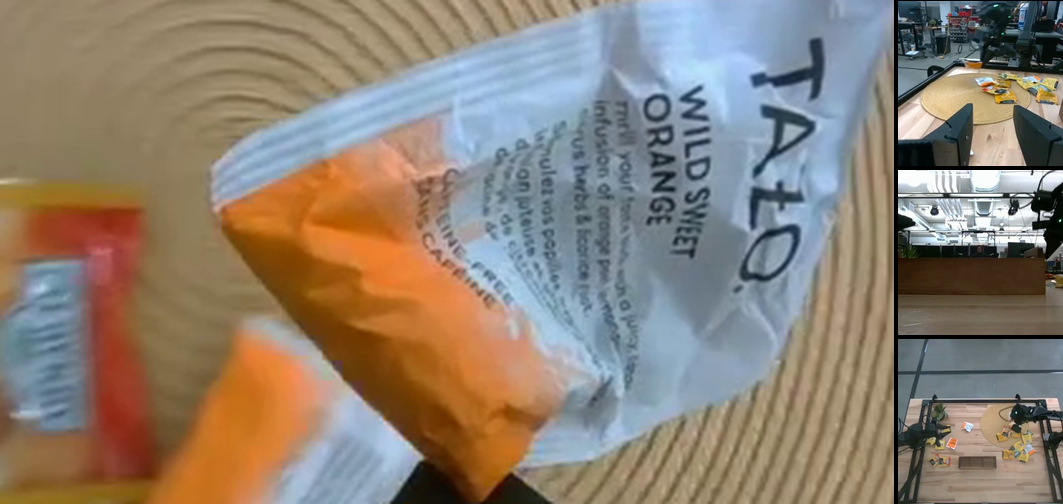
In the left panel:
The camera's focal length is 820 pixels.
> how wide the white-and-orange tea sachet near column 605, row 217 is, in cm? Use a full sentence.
For the white-and-orange tea sachet near column 605, row 217, the width is 4.9 centimeters.
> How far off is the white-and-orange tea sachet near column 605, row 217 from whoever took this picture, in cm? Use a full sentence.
From where the picture was taken, the white-and-orange tea sachet near column 605, row 217 is about 9.3 centimeters away.
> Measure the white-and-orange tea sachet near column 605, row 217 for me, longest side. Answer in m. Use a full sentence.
The maximum extent of the white-and-orange tea sachet near column 605, row 217 is roughly 0.070 meters.
